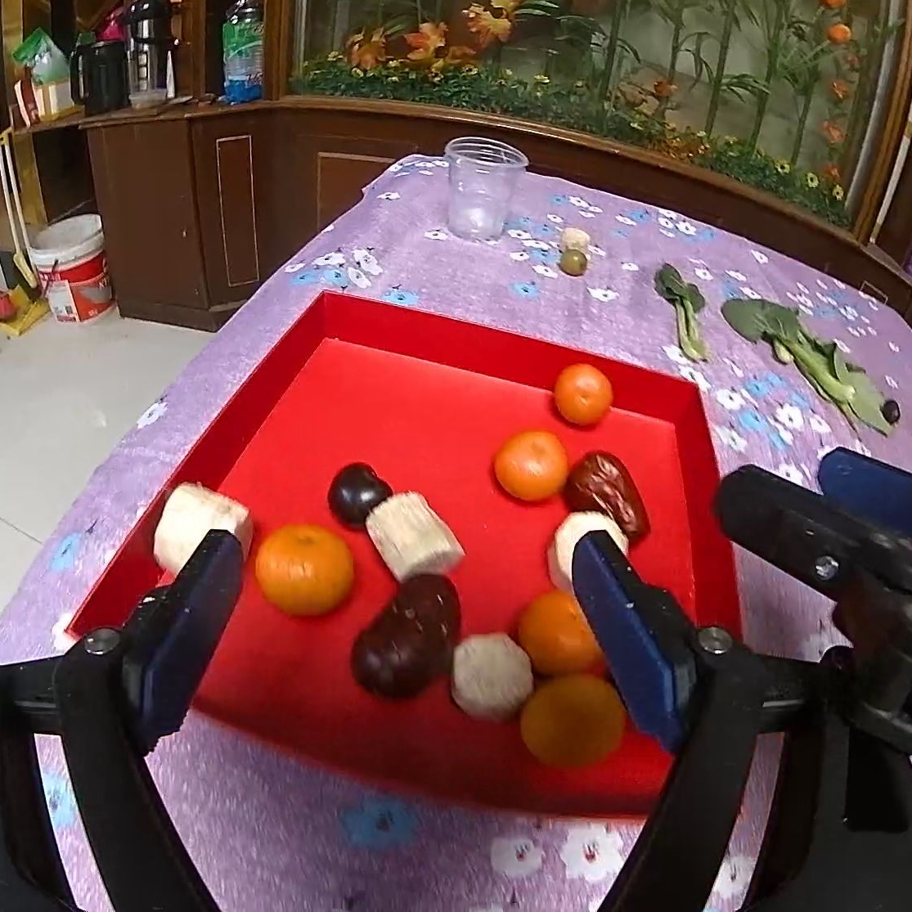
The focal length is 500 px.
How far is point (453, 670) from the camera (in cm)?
15.1
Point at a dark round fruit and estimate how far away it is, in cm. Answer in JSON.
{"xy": [357, 494], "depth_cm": 20.1}
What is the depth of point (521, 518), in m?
0.223
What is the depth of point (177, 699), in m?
0.069
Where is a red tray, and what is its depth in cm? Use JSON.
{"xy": [459, 339], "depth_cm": 28.9}
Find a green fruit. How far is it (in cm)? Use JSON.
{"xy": [572, 262], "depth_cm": 41.3}
